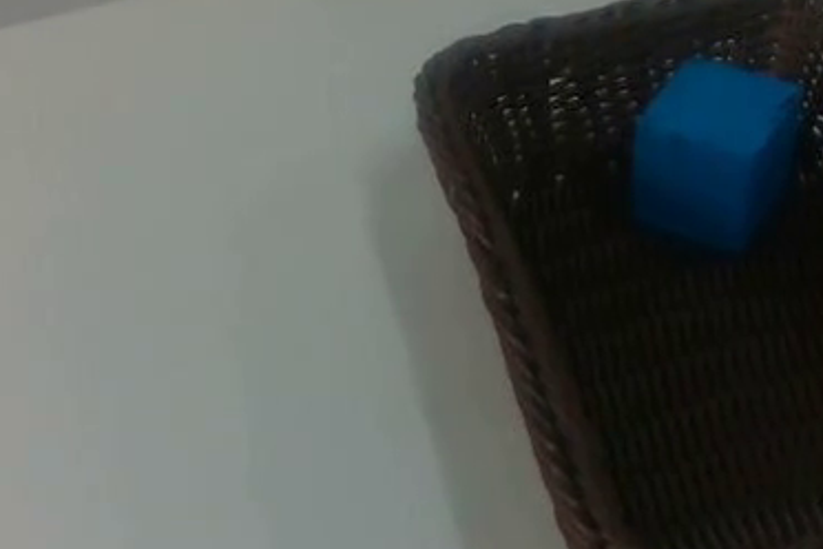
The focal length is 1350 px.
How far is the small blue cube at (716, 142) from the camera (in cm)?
52.0
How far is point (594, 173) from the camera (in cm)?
59.2
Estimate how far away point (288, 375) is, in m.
0.540
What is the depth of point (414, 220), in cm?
59.7
